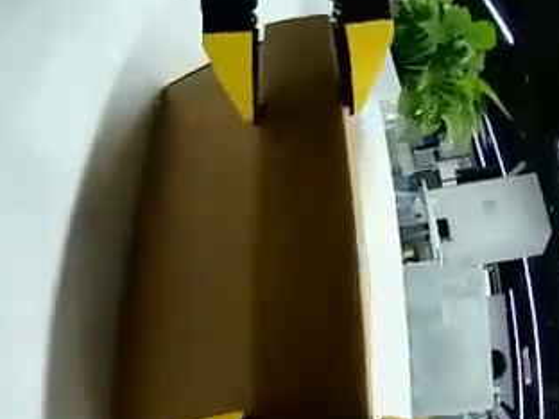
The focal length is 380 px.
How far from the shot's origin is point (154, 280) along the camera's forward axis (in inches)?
7.06

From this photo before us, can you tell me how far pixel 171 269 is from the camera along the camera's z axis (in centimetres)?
17.4

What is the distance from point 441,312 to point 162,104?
1052 millimetres

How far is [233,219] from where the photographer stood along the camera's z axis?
0.535ft

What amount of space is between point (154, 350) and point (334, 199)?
4.16 inches

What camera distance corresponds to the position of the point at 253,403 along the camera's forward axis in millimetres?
118

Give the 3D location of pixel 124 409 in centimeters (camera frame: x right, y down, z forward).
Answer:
(-8.2, 10.0, 16.2)

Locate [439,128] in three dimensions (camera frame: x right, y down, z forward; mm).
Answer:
(315, -168, 690)

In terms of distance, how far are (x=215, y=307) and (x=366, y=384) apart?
0.068 m

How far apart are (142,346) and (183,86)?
0.175 meters

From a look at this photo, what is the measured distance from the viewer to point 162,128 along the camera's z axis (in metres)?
0.241

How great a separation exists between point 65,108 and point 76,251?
83mm

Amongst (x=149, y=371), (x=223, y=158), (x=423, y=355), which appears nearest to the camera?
(x=149, y=371)

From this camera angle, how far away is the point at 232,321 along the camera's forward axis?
0.140 meters

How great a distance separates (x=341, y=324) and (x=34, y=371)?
5.51 inches

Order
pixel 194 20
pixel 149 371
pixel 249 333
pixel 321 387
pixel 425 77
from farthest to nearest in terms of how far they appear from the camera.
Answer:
pixel 425 77, pixel 194 20, pixel 149 371, pixel 249 333, pixel 321 387

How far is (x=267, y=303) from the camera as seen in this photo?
0.136 meters

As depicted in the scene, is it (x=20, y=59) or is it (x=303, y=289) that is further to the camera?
(x=20, y=59)

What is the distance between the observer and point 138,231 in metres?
0.210

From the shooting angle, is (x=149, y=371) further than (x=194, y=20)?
No

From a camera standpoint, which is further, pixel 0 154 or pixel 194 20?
pixel 194 20

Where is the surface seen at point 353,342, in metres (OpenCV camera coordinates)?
(0.024, 0.043, 0.115)

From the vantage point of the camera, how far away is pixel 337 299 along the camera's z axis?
125mm
